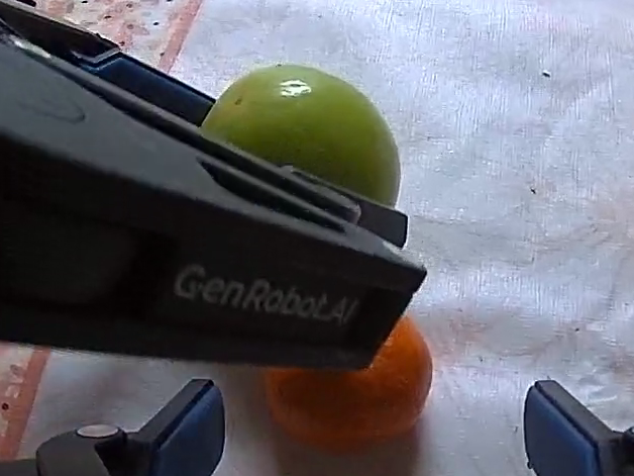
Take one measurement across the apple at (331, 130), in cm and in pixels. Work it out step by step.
True span: about 4.6 cm
Endpoints: (224, 90), (398, 155)
Apparent span = sqrt((398 - 224)^2 + (155 - 90)^2) = 186 px
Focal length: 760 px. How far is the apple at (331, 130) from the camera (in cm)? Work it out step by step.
Depth = focal length * true span / apparent span = 760 * 4.6 / 186 = 18.8 cm
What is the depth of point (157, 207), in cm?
7.0
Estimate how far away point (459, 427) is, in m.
0.178
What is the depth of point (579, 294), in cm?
19.7
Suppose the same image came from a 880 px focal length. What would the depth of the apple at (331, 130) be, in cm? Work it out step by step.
Depth = focal length * true span / apparent span = 880 * 4.6 / 186 = 21.8 cm
